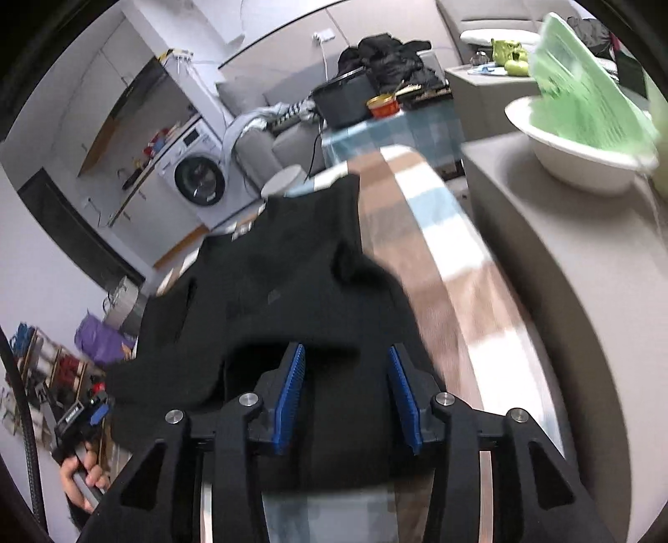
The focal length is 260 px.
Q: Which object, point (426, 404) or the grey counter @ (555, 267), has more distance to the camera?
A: grey counter @ (555, 267)
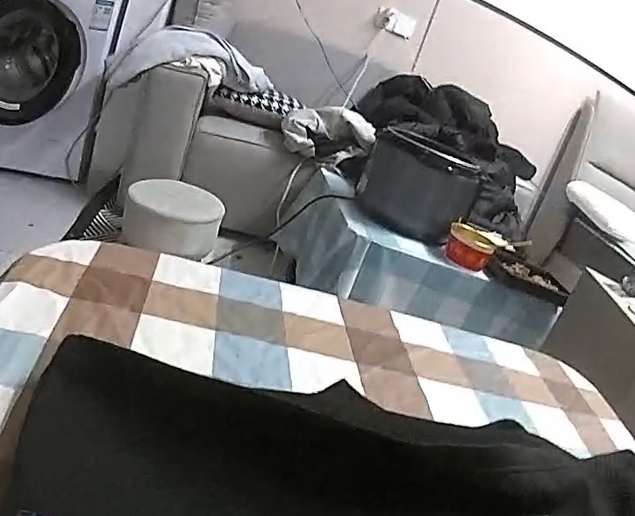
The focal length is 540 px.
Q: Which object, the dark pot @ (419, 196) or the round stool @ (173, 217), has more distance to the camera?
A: round stool
